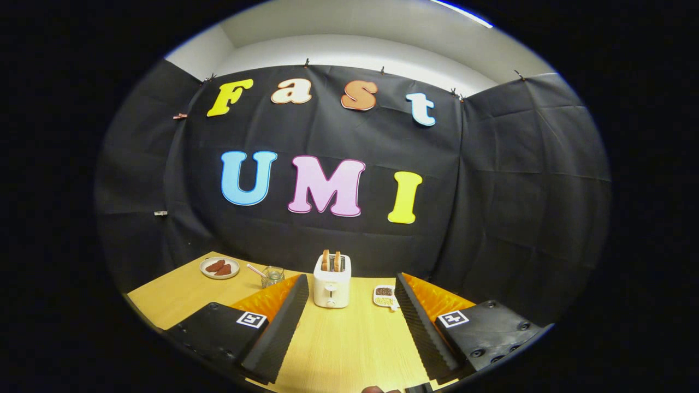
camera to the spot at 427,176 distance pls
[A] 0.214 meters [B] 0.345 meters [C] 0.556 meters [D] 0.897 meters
[D]
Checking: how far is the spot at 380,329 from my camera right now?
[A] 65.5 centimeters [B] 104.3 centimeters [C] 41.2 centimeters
[C]
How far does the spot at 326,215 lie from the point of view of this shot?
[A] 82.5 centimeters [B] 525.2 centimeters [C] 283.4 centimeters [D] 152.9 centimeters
[A]
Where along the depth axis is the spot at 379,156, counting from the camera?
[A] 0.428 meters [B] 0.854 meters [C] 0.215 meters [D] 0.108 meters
[B]
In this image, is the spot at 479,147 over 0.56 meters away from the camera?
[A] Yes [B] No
[A]
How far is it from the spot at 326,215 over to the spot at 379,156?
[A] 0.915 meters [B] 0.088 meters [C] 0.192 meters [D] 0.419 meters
[D]
